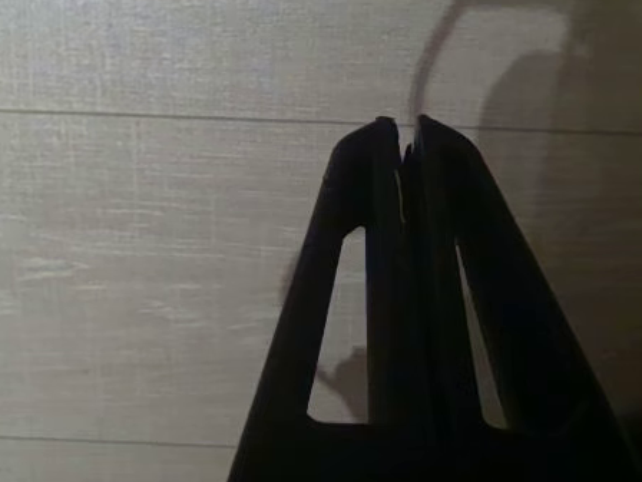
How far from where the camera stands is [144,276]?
0.478 meters

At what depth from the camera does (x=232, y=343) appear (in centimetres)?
49.7

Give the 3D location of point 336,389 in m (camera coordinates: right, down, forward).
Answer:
(0.009, 0.077, 0.500)

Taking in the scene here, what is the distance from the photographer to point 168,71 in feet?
1.407

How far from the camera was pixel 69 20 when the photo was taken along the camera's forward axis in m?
0.418

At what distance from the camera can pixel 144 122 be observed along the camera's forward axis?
440 mm

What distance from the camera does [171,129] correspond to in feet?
1.448

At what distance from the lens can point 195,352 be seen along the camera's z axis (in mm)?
499

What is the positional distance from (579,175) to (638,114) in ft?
0.130

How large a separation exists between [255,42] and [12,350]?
0.214 meters

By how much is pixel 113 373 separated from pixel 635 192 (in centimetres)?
28.4

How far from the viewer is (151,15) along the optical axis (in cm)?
41.7

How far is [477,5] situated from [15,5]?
207 mm

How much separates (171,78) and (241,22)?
0.139ft

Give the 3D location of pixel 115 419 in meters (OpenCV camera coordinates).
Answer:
(-0.112, 0.097, 0.521)

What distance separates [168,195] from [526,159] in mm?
173

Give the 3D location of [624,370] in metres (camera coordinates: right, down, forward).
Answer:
(0.161, 0.068, 0.501)

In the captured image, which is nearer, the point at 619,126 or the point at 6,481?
the point at 619,126

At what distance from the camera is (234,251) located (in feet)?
1.545
